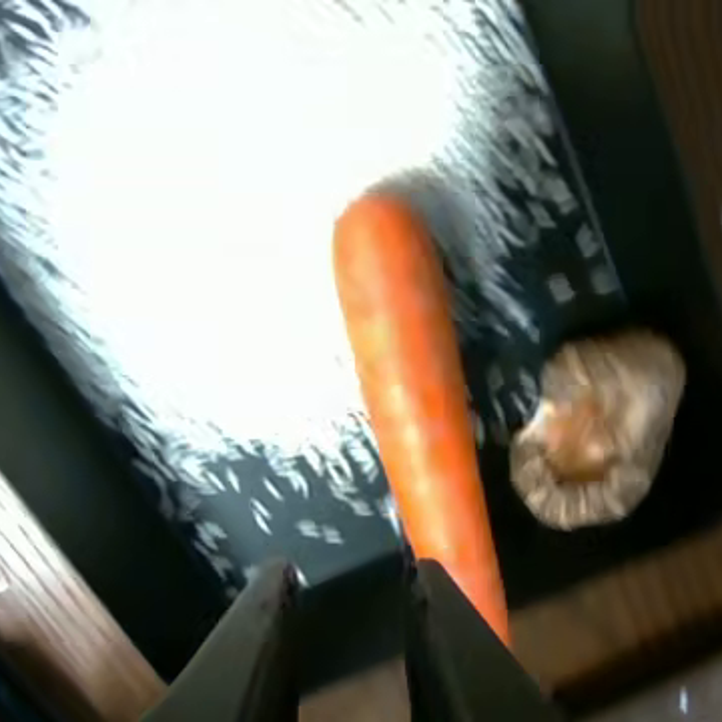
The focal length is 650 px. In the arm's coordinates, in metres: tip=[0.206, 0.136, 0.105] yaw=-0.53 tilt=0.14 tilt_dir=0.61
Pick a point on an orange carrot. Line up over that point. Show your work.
Orange carrot: pixel (408, 404)
Where the gripper would land: (327, 355)
Offset right in the image ~ 0.020 m
Offset up in the image ~ 0.000 m
Image right, in the arm's axes = (cos(yaw), sin(yaw)) = (cos(-0.53), sin(-0.53)) = (0.863, -0.506)
Image up, in the arm's axes = (-sin(yaw), cos(yaw)) = (0.506, 0.863)
Move = offset right * image right + offset up * image up = 0.020 * (0.863, -0.506) + 0.000 * (0.506, 0.863) = (0.017, -0.010) m
New position = tip + move = (0.206, 0.136) + (0.017, -0.010) = (0.223, 0.126) m
Length of the move = sqrt(0.017**2 + (-0.010)**2) = 0.01972 m
Already lined up (within 0.02 m)? 0.01972 < 0.02, so yes
